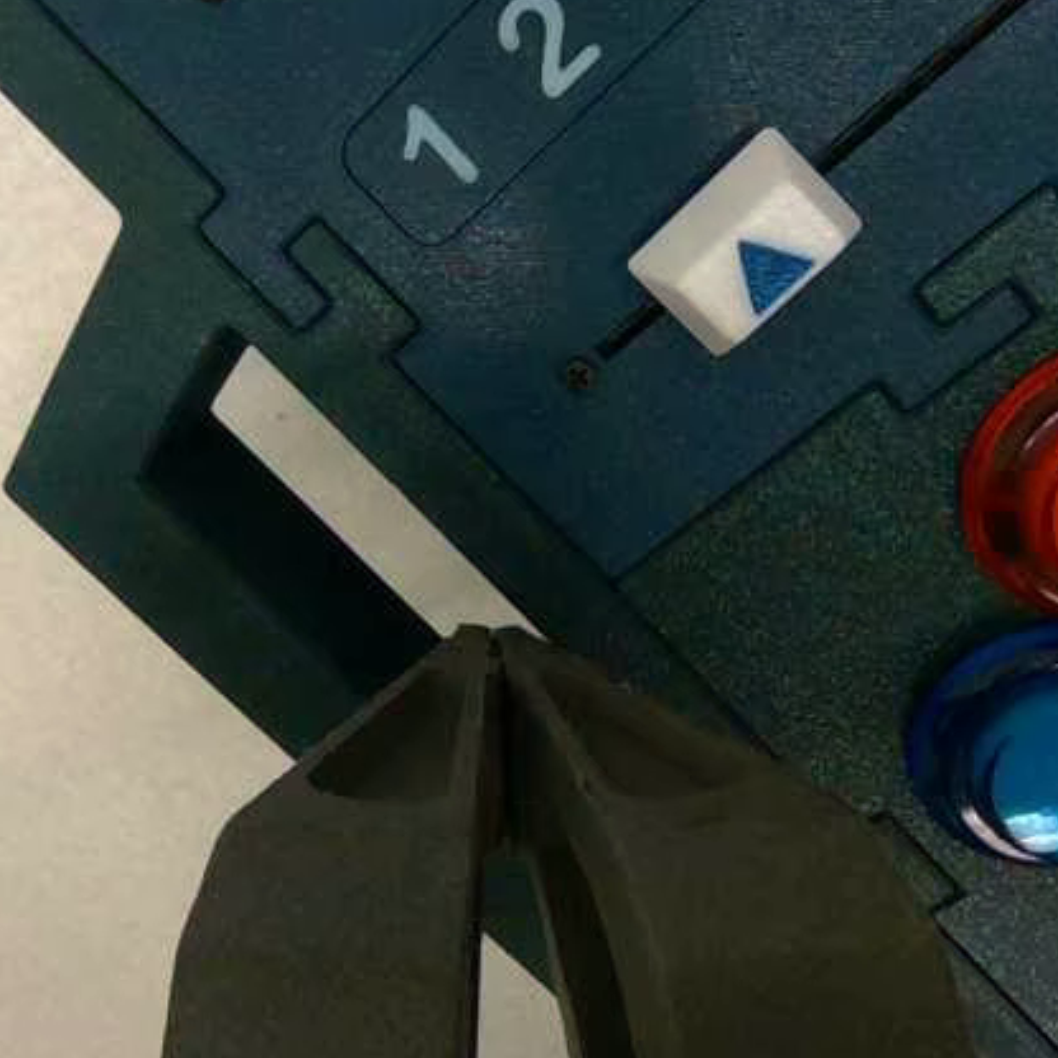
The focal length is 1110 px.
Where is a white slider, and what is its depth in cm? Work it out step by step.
Location: (746, 240)
Edges: (672, 314), (819, 174)
Size in the image = sqrt((819 - 672)^2 + (314 - 174)^2) = 203 px
Real size: about 1.8 cm
Depth = focal length * real size / size in the image = 1110 * 1.8 / 203 = 9.8 cm
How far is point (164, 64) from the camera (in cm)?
11.2
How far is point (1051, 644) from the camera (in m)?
0.123
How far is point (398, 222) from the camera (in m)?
0.116
